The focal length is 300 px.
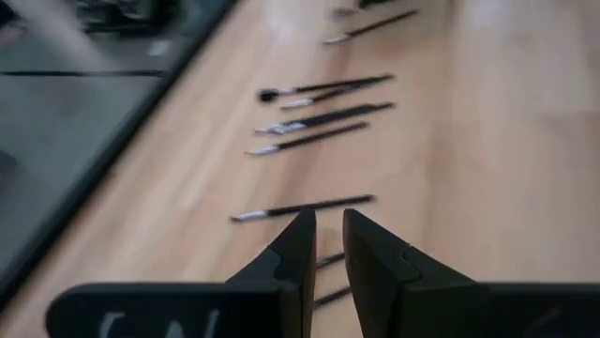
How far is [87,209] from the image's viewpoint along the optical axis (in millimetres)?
369

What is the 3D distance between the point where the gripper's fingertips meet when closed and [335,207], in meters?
0.180

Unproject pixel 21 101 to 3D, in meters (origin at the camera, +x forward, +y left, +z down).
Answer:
(2.785, 2.604, -0.647)

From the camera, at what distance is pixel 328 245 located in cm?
26.7

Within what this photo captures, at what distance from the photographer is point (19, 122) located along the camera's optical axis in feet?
8.441

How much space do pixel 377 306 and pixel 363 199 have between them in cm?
21.8

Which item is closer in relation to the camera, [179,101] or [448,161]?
[448,161]

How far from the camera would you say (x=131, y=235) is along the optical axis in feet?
1.081

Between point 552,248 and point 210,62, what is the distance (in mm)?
502

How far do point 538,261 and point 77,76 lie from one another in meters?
3.582

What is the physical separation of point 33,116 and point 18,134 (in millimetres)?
196

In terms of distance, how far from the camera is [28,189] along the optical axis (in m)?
2.005

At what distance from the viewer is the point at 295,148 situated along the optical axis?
0.344 m

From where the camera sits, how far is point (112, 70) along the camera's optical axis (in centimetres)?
268.5

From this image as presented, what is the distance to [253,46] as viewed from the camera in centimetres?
50.1

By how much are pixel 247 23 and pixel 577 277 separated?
0.571m

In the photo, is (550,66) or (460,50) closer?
(550,66)

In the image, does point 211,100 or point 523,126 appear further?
point 211,100

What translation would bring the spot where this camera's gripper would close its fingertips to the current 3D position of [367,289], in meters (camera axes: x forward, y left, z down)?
(-0.032, -0.007, 0.011)

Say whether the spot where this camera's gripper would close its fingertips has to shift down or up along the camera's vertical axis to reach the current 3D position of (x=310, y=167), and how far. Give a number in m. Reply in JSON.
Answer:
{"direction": "up", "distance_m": 0.024}

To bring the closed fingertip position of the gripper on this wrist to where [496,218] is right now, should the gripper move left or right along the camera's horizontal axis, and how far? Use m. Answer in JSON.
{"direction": "right", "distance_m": 0.148}

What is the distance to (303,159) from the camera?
0.333 meters

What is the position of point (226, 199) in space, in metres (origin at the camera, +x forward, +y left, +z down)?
(0.326, 0.081, 0.030)

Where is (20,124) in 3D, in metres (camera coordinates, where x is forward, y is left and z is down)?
(2.547, 2.390, -0.401)

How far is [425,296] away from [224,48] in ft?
1.797

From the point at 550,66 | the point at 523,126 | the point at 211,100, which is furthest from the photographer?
the point at 211,100

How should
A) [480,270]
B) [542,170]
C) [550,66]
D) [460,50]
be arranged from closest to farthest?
[480,270] → [542,170] → [550,66] → [460,50]
